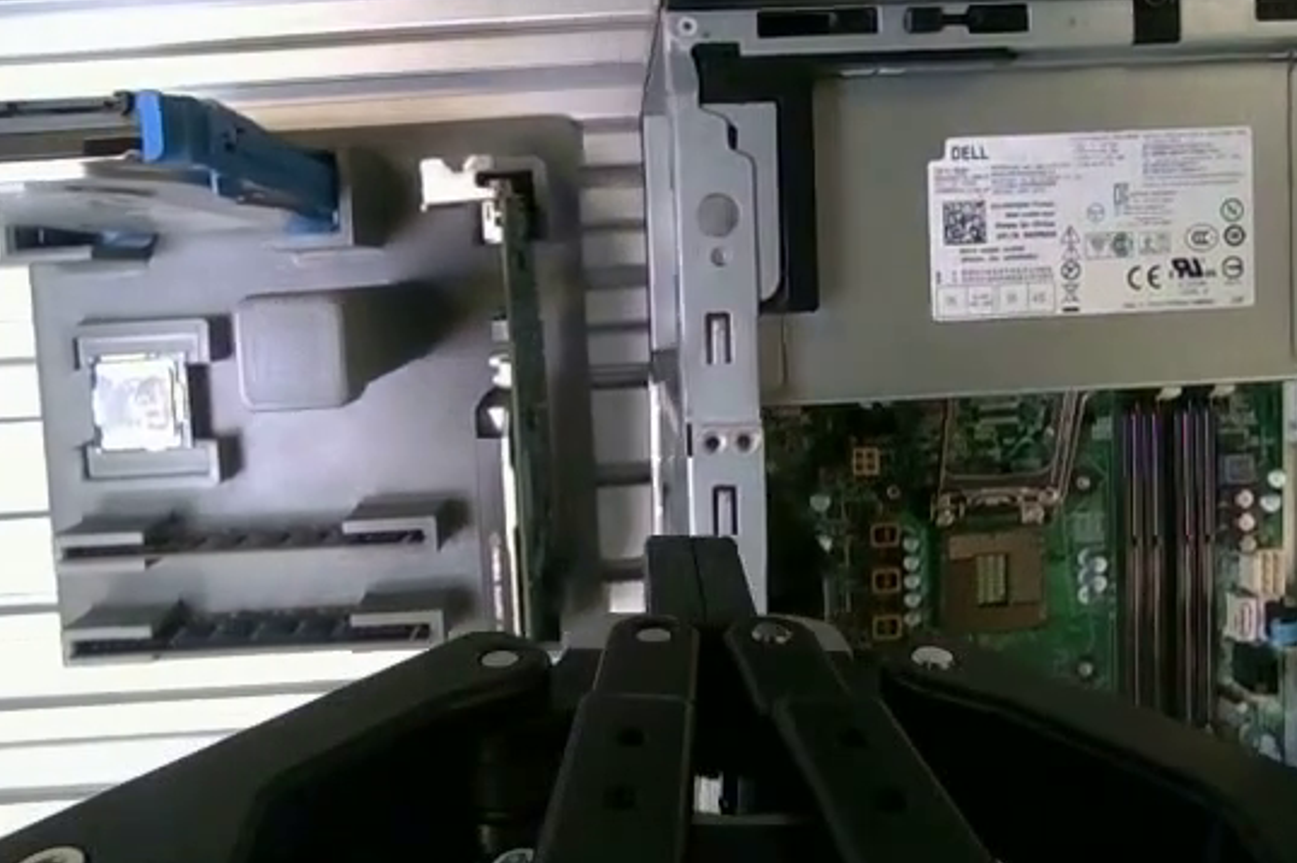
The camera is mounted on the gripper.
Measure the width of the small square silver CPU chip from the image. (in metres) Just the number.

0.035

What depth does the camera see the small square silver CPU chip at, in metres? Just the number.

0.357

